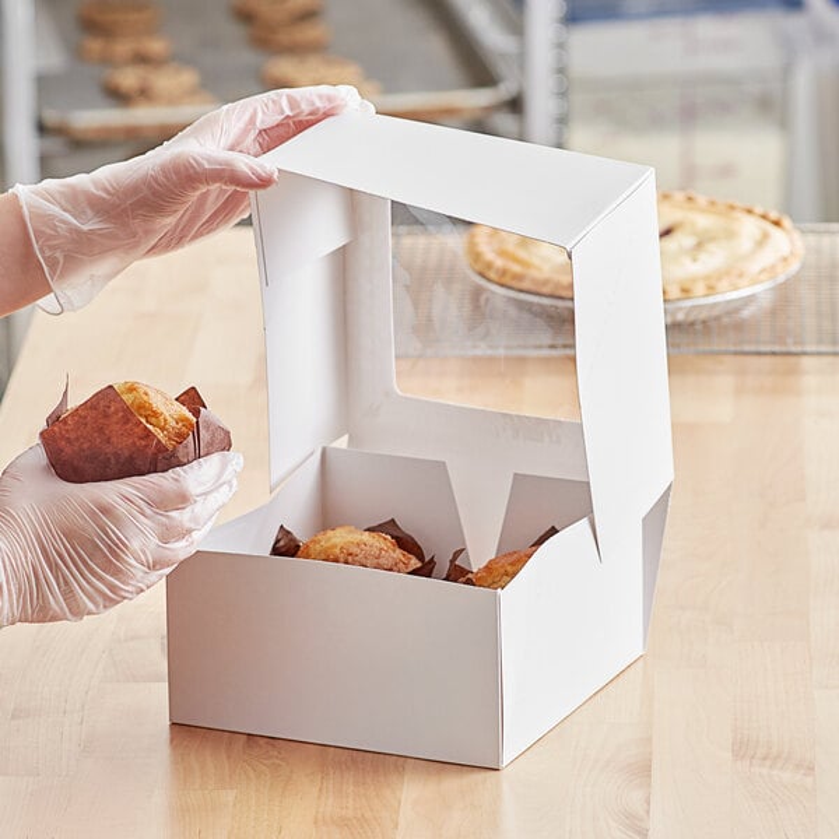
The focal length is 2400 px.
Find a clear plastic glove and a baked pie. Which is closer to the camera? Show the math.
Clear plastic glove: pixel (165, 192), depth ≈ 117.1 cm
Baked pie: pixel (684, 251), depth ≈ 153.3 cm
Compare the depths: 117.1 < 153.3
Answer: clear plastic glove
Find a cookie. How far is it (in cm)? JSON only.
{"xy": [315, 72], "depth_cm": 247.3}
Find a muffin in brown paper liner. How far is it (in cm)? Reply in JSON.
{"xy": [129, 436], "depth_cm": 108.3}
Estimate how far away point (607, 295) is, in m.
1.096
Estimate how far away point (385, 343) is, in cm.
125.5
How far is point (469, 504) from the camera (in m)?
1.221
